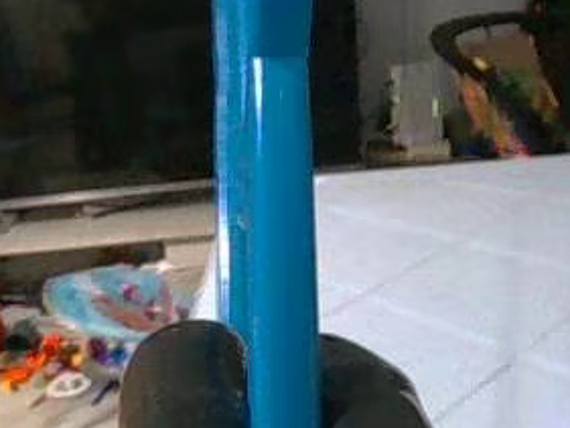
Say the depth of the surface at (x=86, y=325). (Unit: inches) Roughly 52.8 inches
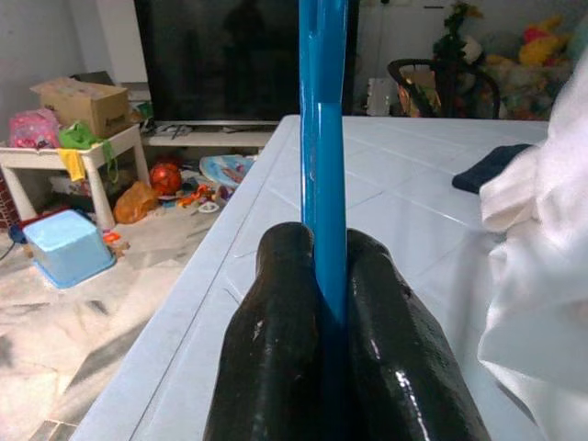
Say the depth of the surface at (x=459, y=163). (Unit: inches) Roughly 20.4 inches
